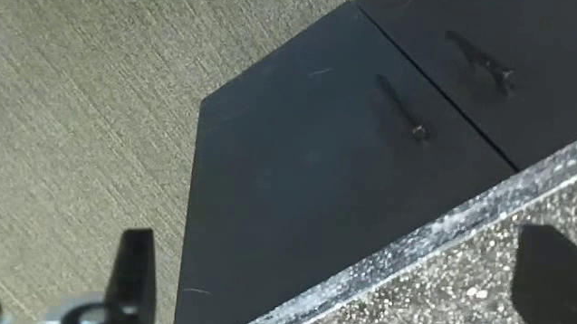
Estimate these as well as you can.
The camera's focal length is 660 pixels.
Find the depth of the speckled countertop at (456, 309). A rough figure will do. -> 463 mm
Which is further into the scene, the point at (219, 90) or the point at (239, 304)? -> the point at (219, 90)
please estimate depth for the point at (0, 3)
A rough figure will do. -> 1209 mm
The point at (107, 142) or the point at (270, 245), which one's closer? -> the point at (270, 245)
What is the distance between the camera and the point at (569, 176)? A rough figure will do. -> 435 mm
Please estimate how far the speckled countertop at (456, 309) lies from the point at (239, 304). A rough figure will do. -> 170 mm
From where this photo was taken, how far away is the point at (388, 159)? A rough figure will do. -> 585 mm
